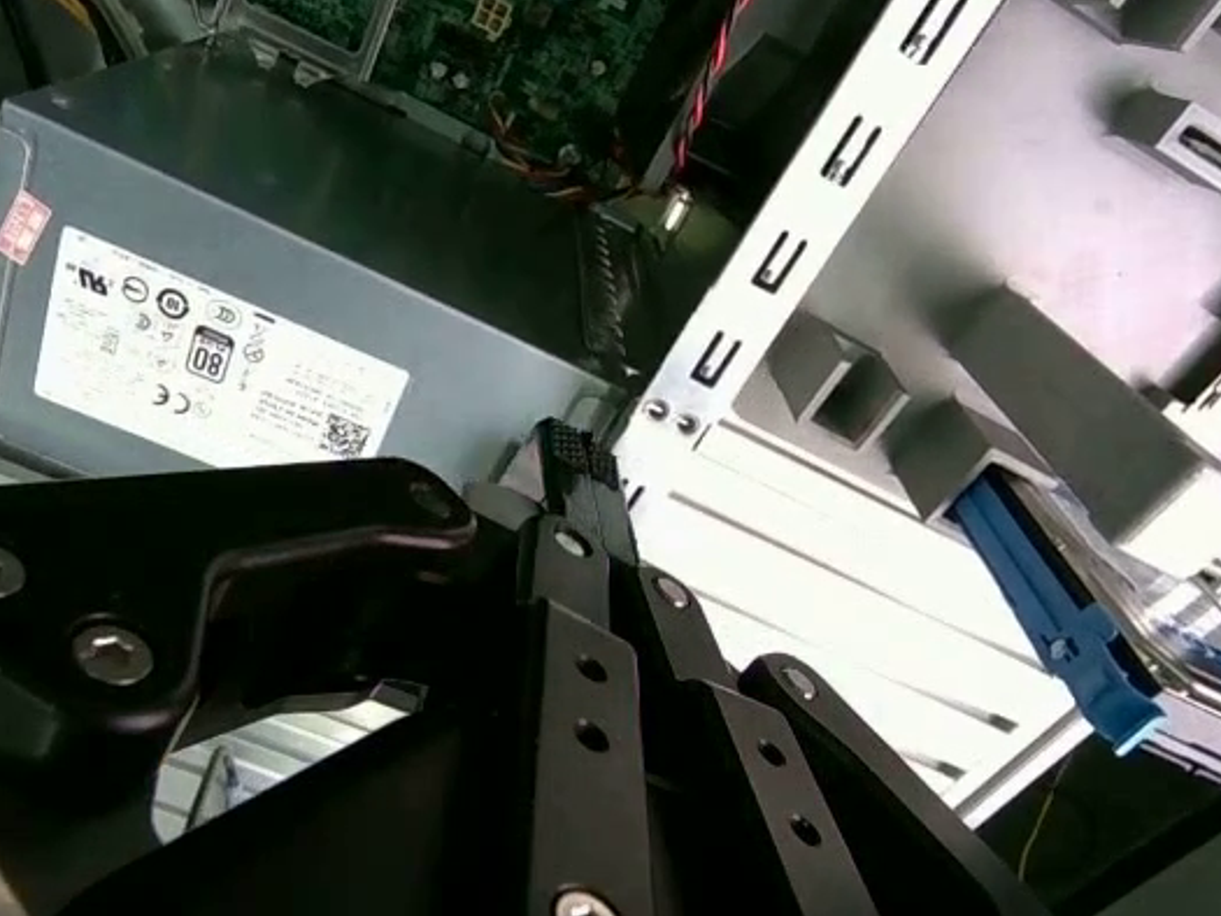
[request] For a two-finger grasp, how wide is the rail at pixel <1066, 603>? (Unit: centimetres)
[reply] 2.1 cm
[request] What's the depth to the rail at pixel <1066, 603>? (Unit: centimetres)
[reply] 28.6 cm
